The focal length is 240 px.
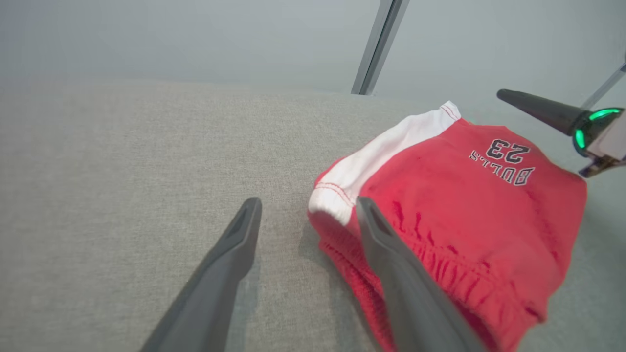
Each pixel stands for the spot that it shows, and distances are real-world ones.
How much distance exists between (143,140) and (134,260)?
10.9 cm

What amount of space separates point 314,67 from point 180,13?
0.295m

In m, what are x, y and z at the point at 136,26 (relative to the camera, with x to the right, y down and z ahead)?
(-0.333, -0.304, 0.435)

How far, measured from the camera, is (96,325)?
105 millimetres

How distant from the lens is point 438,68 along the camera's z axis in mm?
678

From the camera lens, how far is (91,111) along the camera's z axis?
0.210m

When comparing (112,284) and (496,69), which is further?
(496,69)

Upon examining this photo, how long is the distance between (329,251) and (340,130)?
15.7 cm

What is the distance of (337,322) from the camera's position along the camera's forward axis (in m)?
0.127

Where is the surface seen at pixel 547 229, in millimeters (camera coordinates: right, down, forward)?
(193, 35, 190)

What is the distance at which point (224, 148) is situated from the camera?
20.2 centimetres

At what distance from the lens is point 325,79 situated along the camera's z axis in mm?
619

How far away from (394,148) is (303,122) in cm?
10.1

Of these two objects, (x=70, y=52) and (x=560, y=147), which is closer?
(x=560, y=147)

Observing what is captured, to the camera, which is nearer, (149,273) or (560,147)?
(149,273)

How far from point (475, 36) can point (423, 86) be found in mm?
172

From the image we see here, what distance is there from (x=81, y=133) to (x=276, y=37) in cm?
44.6

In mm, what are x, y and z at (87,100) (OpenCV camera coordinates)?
(-217, -84, 222)

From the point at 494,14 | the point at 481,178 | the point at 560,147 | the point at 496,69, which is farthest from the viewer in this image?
the point at 496,69

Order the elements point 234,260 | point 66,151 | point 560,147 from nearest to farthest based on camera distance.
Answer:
1. point 234,260
2. point 66,151
3. point 560,147

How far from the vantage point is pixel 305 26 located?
514mm

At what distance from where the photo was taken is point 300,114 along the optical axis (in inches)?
10.72

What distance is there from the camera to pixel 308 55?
56.0cm
